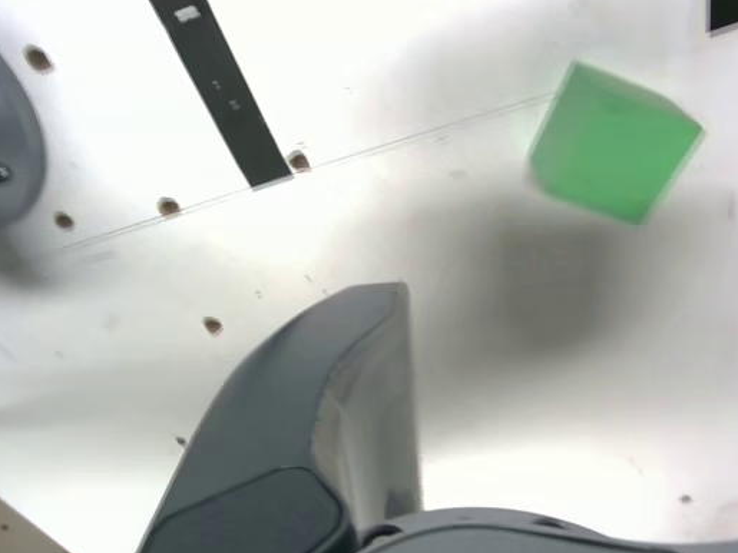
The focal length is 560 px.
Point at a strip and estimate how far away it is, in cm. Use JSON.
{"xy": [221, 90], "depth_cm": 21.8}
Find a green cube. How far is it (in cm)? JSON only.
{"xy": [614, 142], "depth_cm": 18.9}
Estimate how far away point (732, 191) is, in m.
0.241
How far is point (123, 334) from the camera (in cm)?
29.7
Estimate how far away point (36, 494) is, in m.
0.389
